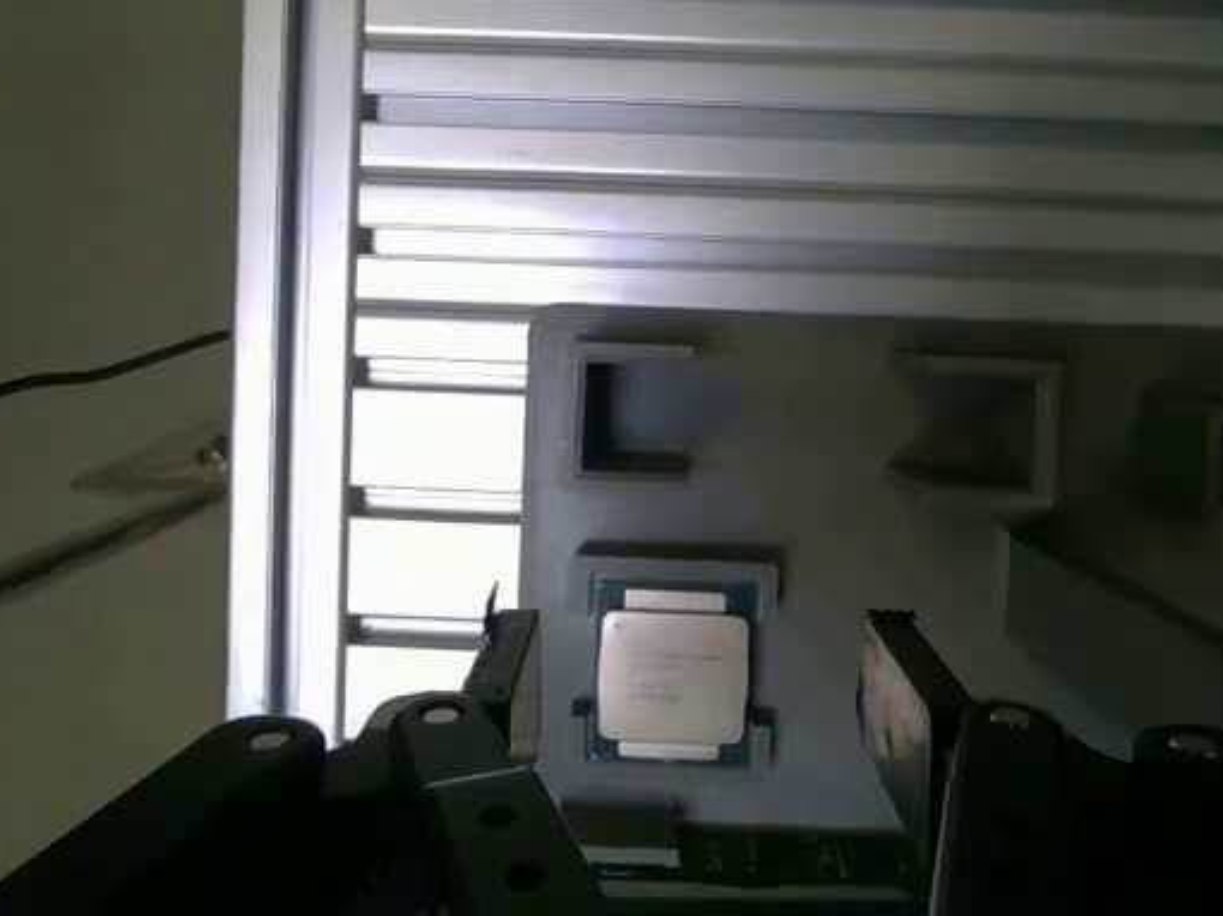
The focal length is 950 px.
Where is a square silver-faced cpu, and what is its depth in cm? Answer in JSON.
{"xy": [670, 665], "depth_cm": 26.8}
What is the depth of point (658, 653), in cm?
26.8
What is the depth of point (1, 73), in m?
1.13
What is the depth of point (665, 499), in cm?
28.1
